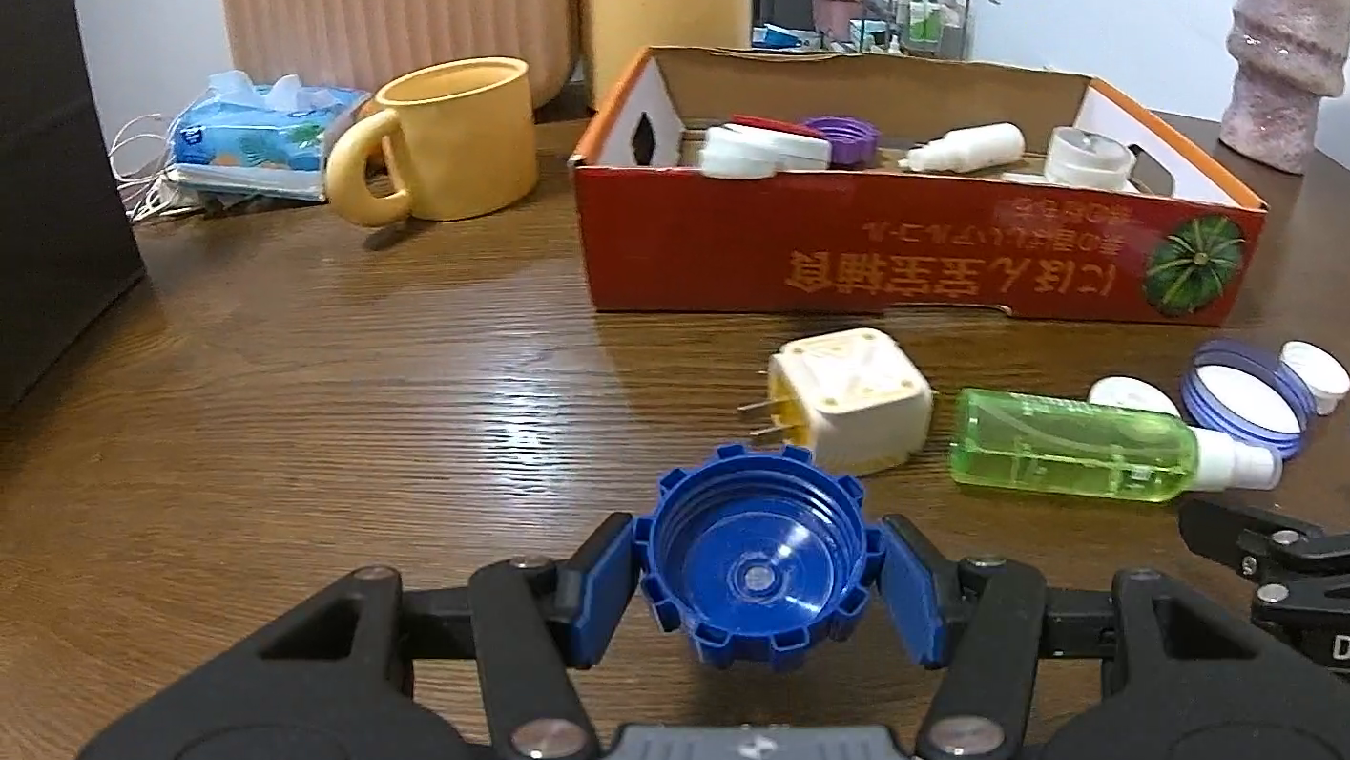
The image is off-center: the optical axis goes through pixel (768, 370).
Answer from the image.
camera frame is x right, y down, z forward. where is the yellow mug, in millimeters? (-170, -124, 355)
